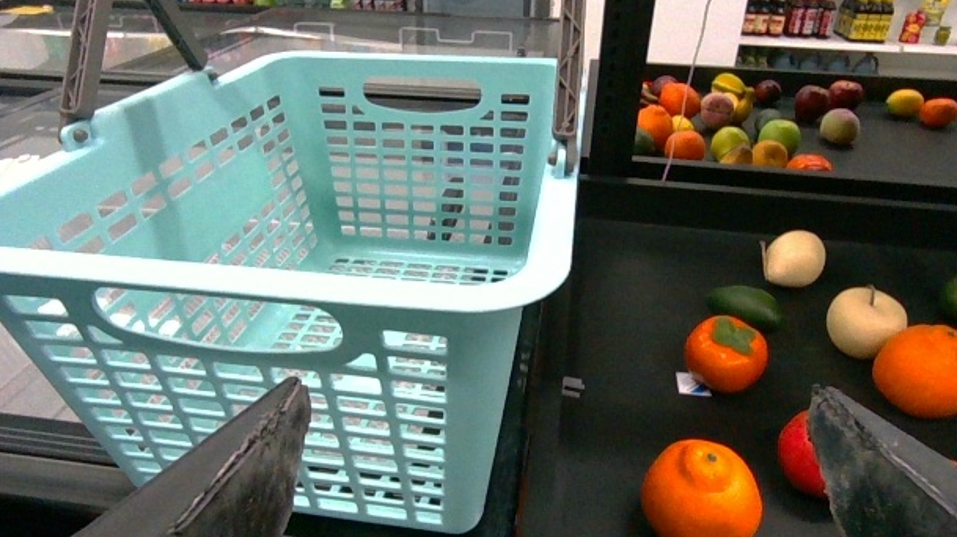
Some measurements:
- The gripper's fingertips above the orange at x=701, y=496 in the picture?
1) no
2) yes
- 2
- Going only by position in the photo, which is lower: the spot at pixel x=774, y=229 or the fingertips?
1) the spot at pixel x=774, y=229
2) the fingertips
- 2
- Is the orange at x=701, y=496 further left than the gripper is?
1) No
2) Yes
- 1
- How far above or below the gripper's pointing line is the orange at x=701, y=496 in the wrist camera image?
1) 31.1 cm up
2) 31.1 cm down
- 2
